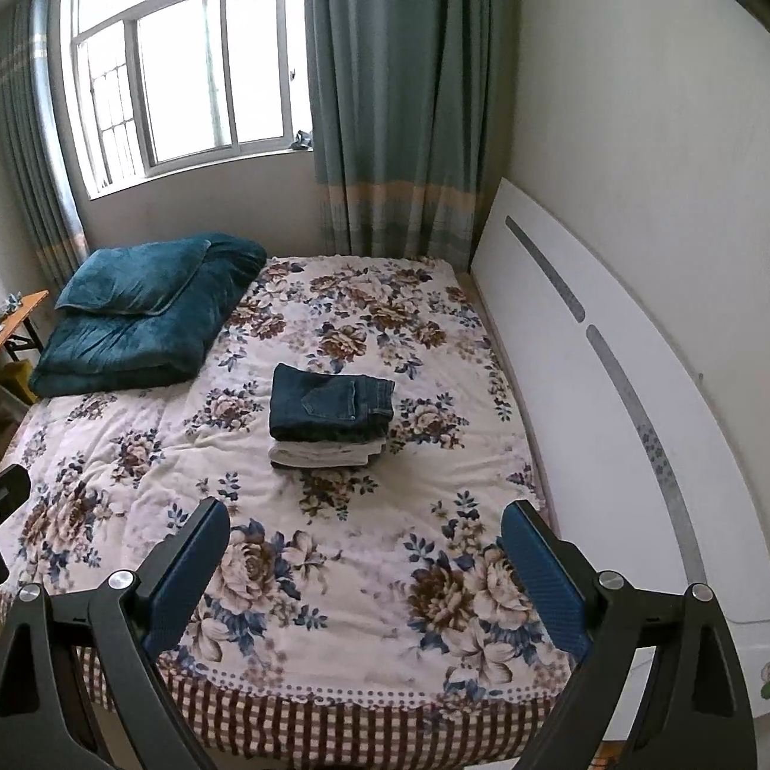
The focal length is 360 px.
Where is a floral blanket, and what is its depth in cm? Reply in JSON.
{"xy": [365, 623], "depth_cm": 61.4}
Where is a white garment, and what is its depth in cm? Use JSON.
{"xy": [285, 453], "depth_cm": 81.3}
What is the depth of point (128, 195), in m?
1.485
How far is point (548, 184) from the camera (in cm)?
94.7
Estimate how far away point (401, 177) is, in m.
1.399
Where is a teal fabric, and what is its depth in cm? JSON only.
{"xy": [388, 193], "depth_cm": 145.7}
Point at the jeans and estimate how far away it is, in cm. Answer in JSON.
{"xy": [312, 407], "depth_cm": 79.8}
